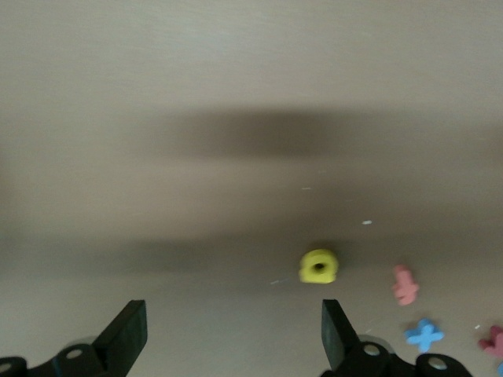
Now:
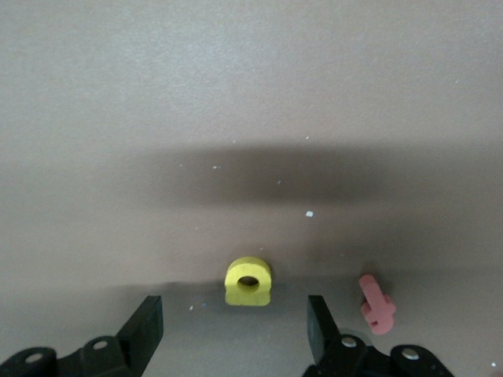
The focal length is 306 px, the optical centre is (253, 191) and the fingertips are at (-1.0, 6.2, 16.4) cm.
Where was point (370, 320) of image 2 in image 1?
[398, 295]
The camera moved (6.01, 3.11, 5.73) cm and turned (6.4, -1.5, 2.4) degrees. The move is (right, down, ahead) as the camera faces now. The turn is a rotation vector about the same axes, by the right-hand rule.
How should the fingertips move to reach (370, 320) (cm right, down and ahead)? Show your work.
In image 1: (398, 295)
Lens distortion: small
Without the rotation = (398, 295) rotated by (-6.4, 1.5, -2.4) degrees = (420, 330)
Disparity in x = 420 - 370 = 50 px
Pixels from centre = 420 - 253 = 167 px
Depth = (focal length * move right - pixels from centre * move ahead) / disparity = (306 * 6.01 - 167 * 5.73) / 50 = (1839.06 - 956.91) / 50 = 882.15 / 50 = 17.6 cm
Right of the camera = (x - centre x) * depth / focal length = (370 - 253) * 17.6 / 306 = 6.7 cm
Down from the camera = (y - centre y) * depth / focal length = (320 - 191) * 17.6 / 306 = 7.4 cm
From the fingertips = (right, down, depth) - fingertips = (6.7, 7.4, 17.6) - (-1.0, 6.2, 16.4) = (7.7, 1.2, 1.2) cm
Would the fingertips close on that exact spot? no
